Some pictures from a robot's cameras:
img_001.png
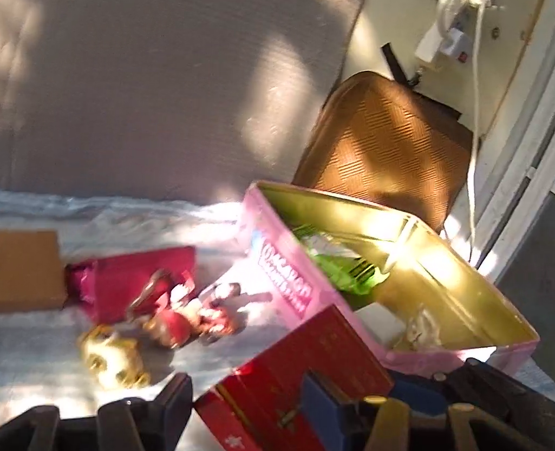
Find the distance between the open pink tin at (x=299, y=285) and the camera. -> 36.8 centimeters.
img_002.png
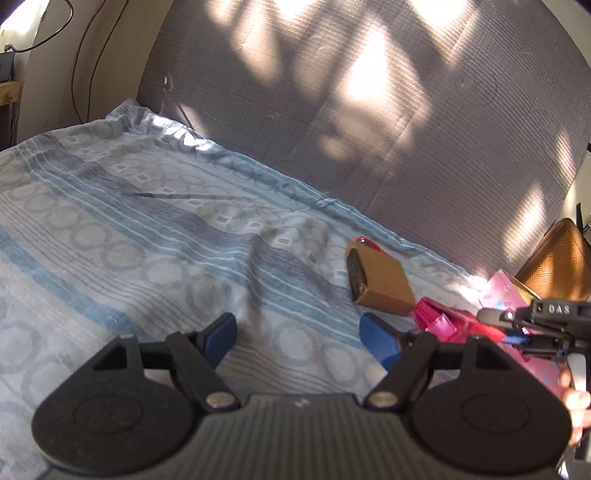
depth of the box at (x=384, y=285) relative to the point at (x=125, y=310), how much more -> 12.6 centimeters.
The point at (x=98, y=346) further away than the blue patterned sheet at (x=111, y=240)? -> No.
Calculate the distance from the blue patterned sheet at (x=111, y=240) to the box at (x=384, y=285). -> 23.4 centimeters.
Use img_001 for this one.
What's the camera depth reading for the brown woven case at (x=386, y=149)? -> 56.3 centimeters.
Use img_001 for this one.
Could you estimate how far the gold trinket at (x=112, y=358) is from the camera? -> 22.8 centimeters.
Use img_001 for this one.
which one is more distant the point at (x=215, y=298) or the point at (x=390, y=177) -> The point at (x=390, y=177).
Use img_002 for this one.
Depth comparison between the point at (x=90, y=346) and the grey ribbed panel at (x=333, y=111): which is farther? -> The grey ribbed panel at (x=333, y=111).
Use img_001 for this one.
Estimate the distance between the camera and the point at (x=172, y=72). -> 40.2 centimeters.
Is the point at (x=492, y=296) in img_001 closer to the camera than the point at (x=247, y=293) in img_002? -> No.
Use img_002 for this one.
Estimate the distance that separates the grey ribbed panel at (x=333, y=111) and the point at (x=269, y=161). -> 12.1 centimeters.
